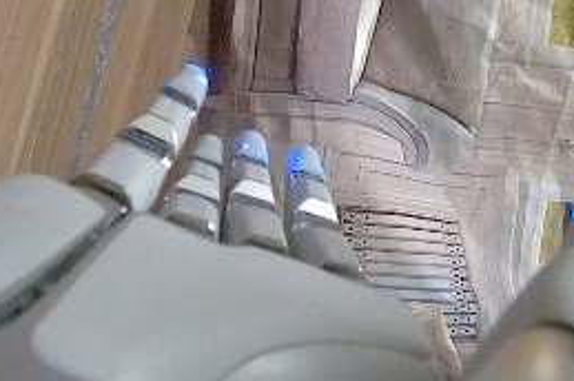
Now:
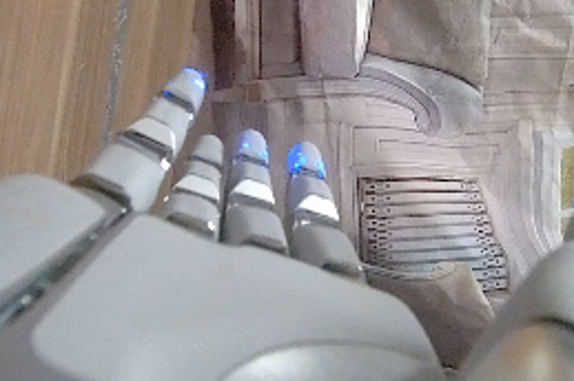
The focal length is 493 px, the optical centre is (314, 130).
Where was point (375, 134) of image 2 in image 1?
[360, 162]
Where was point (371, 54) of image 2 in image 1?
[366, 80]
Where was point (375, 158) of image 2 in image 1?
[357, 187]
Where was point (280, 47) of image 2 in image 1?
[275, 62]
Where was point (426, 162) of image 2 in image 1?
[408, 198]
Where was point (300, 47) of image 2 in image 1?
[295, 65]
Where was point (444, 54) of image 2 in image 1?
[440, 90]
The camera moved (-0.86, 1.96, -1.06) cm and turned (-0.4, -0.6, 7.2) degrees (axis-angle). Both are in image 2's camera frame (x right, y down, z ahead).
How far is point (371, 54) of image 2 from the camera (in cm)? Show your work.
In image 1: (366, 80)
Lens distortion: small, but non-square pixels can throw off triangulation
Depth ≈ 64.4 cm
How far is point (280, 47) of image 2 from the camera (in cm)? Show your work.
In image 1: (275, 62)
Lens distortion: small, but non-square pixels can throw off triangulation
Depth ≈ 60.2 cm
